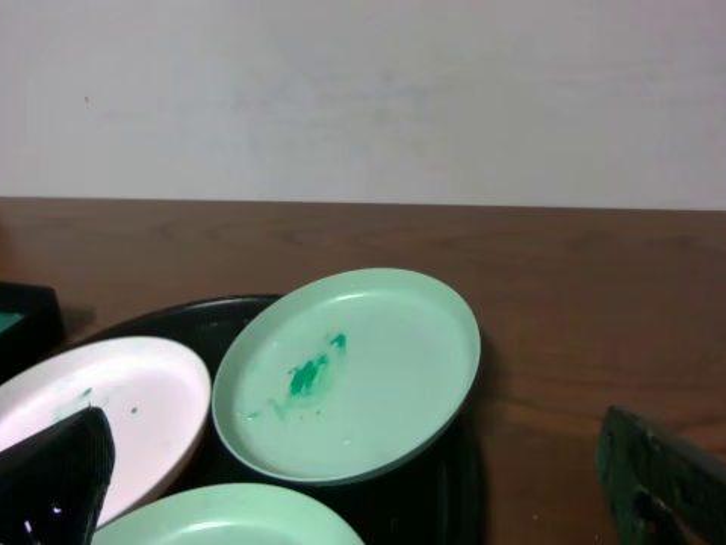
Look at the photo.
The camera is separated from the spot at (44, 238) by 709 millimeters.
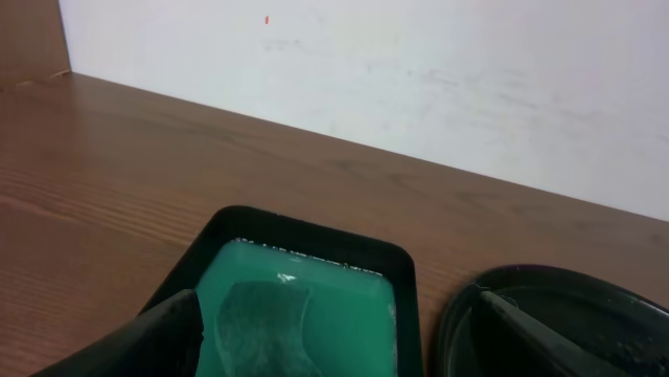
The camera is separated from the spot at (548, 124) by 557 millimeters.
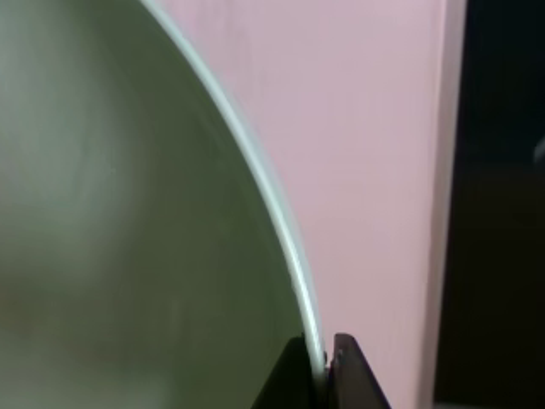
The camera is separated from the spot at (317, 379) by 80 millimeters.
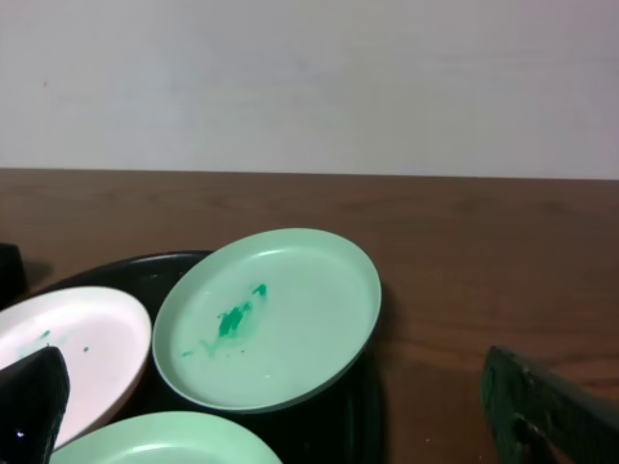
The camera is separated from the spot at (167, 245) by 493 millimeters.
